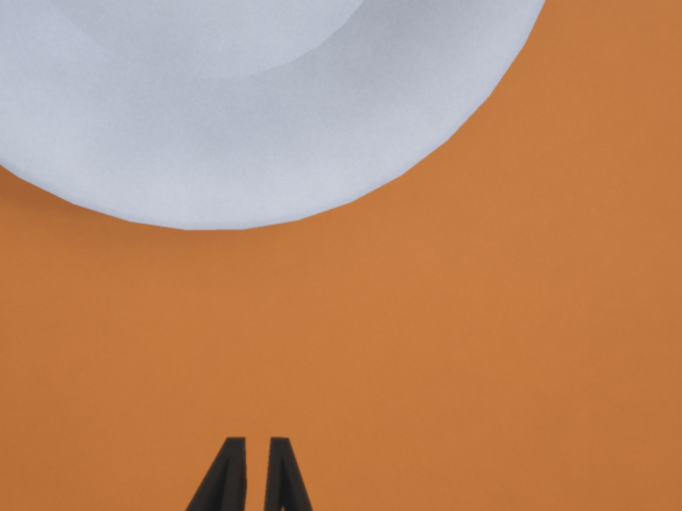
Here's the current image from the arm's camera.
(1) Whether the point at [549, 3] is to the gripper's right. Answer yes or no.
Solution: Yes
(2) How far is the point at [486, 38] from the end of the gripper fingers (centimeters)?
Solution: 13.6 cm
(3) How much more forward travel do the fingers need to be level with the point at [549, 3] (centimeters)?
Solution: 13.3 cm
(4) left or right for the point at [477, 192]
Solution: Right
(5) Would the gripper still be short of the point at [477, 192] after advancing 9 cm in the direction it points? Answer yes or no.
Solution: Yes
